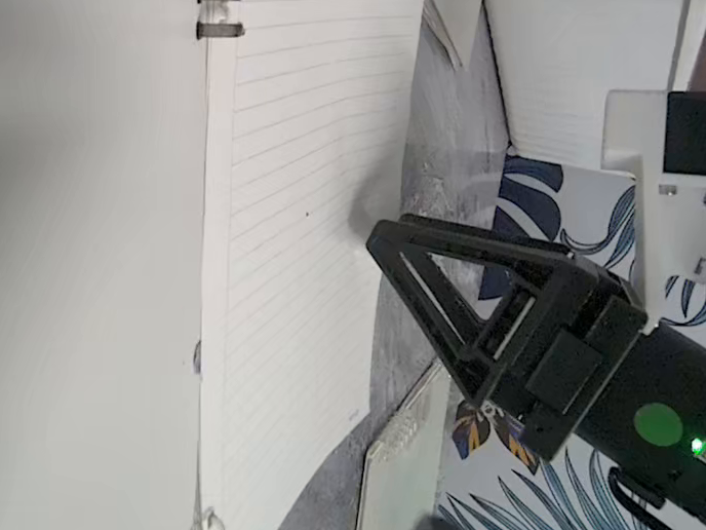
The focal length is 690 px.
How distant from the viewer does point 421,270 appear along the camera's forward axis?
0.359m

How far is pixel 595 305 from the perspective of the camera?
324 millimetres

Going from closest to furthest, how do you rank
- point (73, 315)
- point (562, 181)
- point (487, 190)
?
point (73, 315) → point (487, 190) → point (562, 181)

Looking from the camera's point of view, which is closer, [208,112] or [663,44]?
[208,112]

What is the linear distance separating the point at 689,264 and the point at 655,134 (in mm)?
53

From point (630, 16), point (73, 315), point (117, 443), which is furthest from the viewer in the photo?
point (630, 16)

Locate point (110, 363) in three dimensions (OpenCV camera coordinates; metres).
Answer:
(-0.065, 0.025, 0.180)

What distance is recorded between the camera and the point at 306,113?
0.889 ft

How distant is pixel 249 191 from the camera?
0.238 metres

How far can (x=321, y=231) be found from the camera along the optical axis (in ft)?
1.043

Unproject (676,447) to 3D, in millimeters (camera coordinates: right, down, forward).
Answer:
(120, 64, 327)

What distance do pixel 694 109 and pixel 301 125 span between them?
17.1cm

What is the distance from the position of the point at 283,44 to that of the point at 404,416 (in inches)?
13.32

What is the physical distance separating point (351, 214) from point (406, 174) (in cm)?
10.2

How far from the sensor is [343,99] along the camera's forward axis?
1.013ft

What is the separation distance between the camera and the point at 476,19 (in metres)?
0.523

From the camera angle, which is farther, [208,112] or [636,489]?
[636,489]

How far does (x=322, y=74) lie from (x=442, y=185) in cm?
26.5

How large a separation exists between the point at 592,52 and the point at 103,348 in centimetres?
48.5

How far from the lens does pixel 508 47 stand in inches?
23.26

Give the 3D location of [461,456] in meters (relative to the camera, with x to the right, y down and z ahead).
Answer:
(0.103, 0.188, 0.836)

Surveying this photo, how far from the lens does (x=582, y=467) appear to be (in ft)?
2.636
